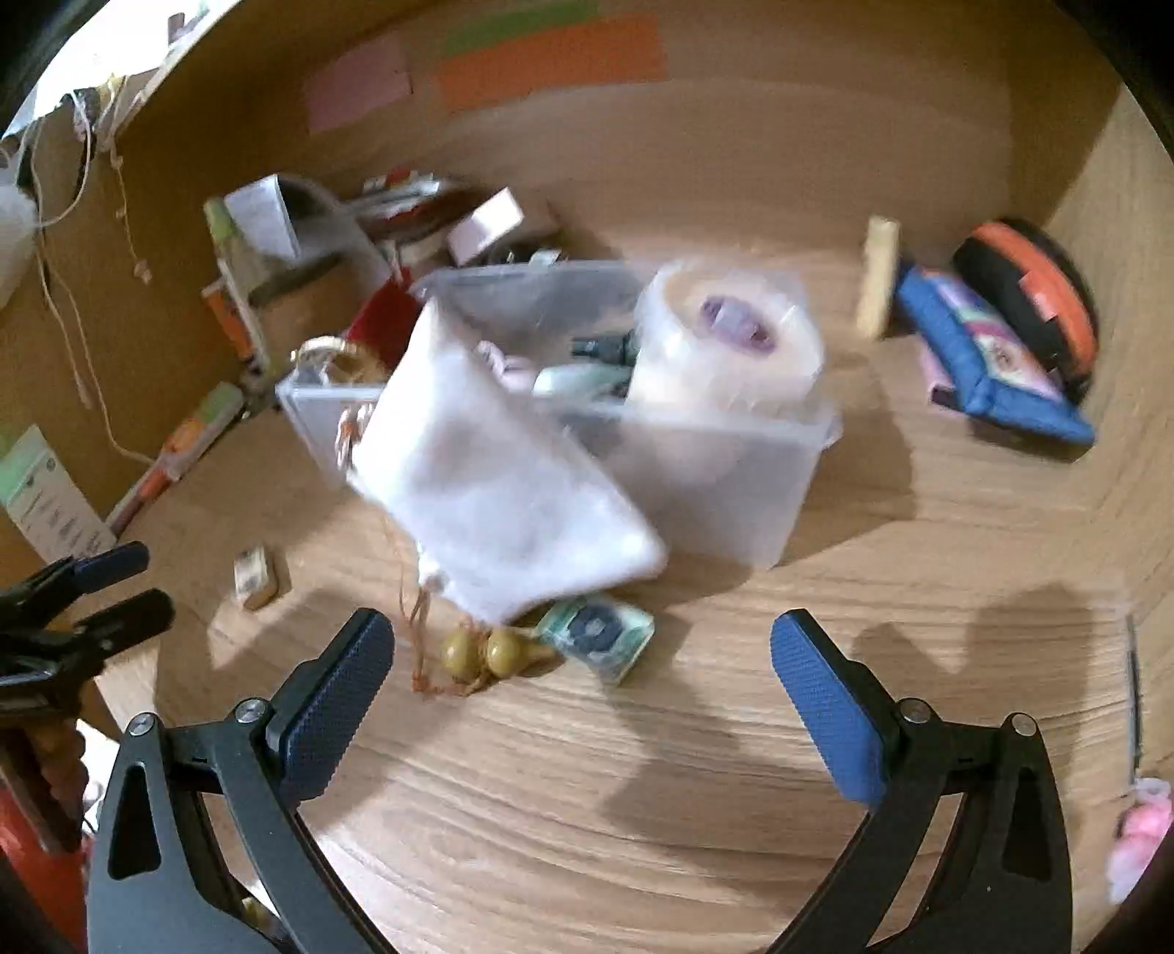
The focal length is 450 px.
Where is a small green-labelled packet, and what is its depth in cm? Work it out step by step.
Position in the image: (596, 630)
Opposite edges: (576, 658), (615, 600)
Span in the image = sqrt((615 - 576)**2 + (658 - 600)**2) = 70 px
Actual span ~ 2.5 cm
Distance from the camera = focal length * actual span / span in the image = 450 * 2.5 / 70 = 16.1 cm
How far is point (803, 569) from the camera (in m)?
0.172
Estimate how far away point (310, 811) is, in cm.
11.7
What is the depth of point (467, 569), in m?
0.149
